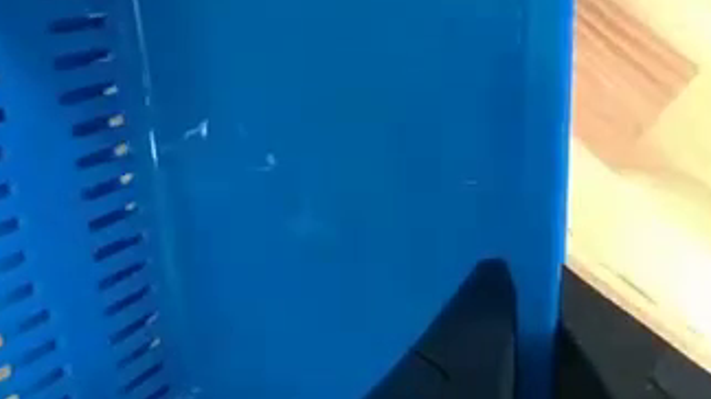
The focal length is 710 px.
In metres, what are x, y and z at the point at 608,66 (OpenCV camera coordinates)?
(0.071, -0.037, 0.191)

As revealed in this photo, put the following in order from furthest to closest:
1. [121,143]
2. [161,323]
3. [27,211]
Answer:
[161,323]
[121,143]
[27,211]

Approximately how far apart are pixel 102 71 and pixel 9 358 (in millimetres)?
69

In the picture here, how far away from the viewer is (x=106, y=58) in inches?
7.19

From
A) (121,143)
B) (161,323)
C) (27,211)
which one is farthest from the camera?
(161,323)

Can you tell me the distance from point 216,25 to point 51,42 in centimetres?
3.6

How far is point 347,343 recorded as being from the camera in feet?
0.665

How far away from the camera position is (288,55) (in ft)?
0.580

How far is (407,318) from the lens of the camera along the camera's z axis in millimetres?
195

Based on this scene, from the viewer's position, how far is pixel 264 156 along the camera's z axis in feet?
0.622

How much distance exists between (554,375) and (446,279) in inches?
4.17

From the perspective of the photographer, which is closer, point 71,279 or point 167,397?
point 71,279

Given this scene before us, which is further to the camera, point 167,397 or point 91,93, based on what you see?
point 167,397

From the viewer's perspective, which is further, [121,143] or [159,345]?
[159,345]

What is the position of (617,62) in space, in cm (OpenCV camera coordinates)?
(7.3, -3.8, 19.0)

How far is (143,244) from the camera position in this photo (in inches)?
7.95

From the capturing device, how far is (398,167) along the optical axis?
18.0cm

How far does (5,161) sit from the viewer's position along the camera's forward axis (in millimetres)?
162

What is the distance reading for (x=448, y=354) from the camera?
73 millimetres

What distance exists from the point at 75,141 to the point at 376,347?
0.093 m

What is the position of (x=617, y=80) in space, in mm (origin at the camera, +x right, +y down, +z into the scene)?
(74, -34, 192)

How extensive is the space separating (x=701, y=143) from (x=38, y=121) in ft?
0.565

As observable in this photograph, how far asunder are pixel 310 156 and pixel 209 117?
28 millimetres
